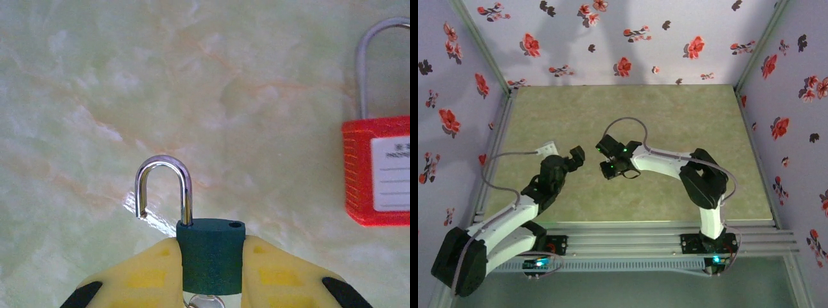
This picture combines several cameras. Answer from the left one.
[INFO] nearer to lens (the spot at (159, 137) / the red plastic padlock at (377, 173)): the red plastic padlock at (377, 173)
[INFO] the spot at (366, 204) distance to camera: 0.103 meters
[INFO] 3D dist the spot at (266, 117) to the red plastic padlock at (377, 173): 0.054 meters
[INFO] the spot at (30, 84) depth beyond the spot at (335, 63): 0.035 meters
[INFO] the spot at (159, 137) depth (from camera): 0.140 meters
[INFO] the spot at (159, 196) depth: 0.143 meters
